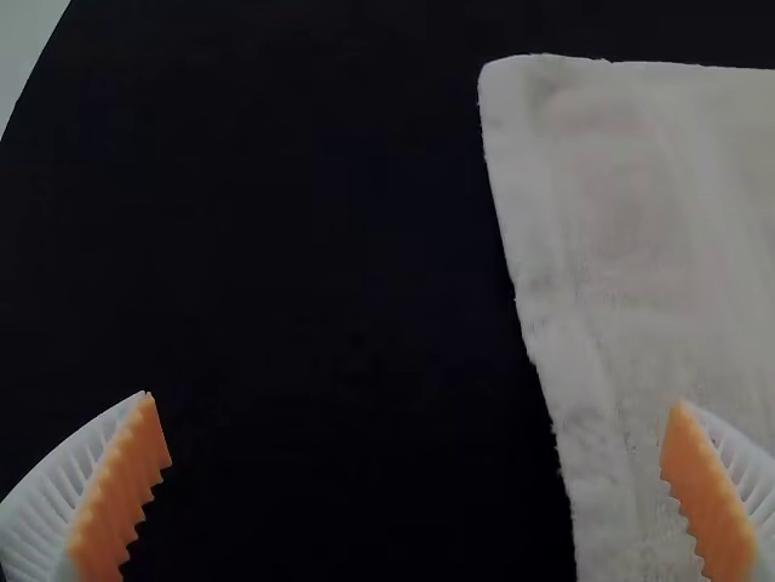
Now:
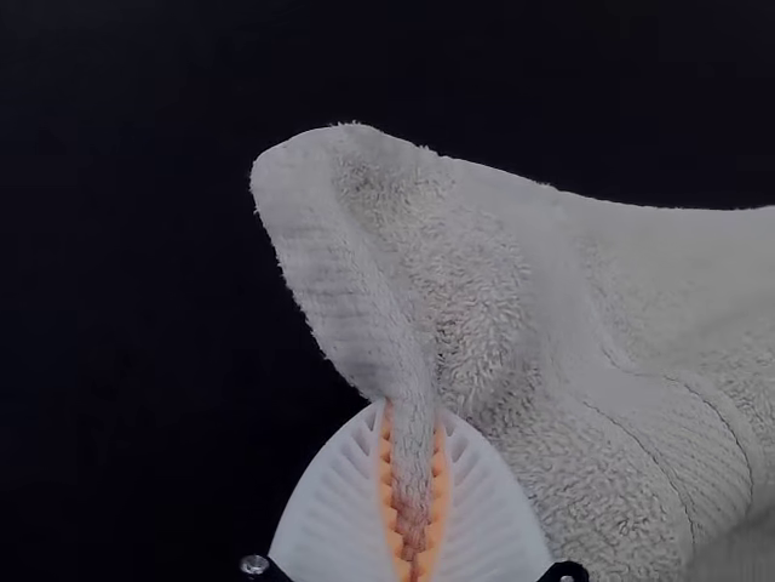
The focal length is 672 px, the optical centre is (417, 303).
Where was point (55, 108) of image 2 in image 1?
[340, 42]
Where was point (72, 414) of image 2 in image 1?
[366, 394]
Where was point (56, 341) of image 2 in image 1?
[351, 306]
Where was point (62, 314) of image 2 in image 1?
[361, 276]
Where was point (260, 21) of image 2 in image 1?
out of view
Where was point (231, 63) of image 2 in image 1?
[550, 33]
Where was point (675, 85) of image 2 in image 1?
out of view
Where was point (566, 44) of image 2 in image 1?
out of view
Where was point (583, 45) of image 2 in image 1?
out of view
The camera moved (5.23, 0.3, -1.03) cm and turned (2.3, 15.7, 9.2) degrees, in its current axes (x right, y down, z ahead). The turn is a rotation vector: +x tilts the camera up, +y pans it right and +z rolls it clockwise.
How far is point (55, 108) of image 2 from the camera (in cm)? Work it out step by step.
Match in image 1: (340, 42)
Lens distortion: too large to triangulate
Depth ≈ 26.4 cm
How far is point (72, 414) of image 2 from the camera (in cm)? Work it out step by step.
Match in image 1: (366, 394)
Lens distortion: too large to triangulate
Depth ≈ 18.7 cm
